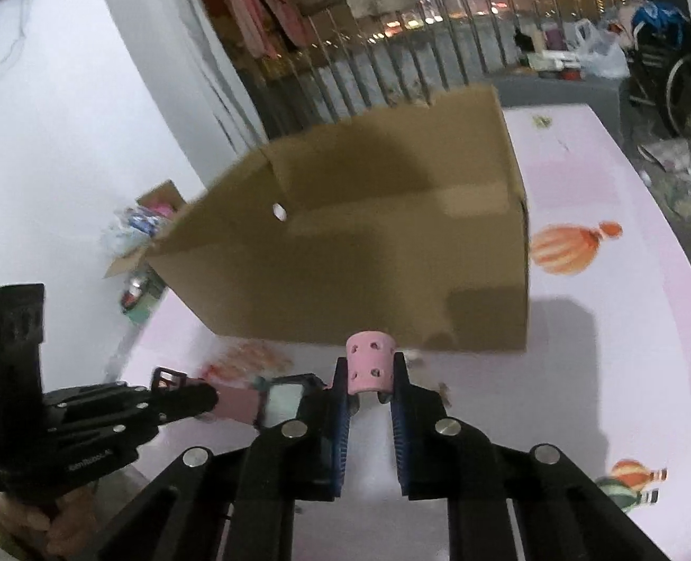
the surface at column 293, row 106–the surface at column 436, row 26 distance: 1.270 m
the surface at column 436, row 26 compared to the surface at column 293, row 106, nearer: the surface at column 436, row 26
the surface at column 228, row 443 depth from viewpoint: 0.228 m
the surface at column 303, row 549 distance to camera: 0.148 m
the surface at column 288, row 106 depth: 2.322 m
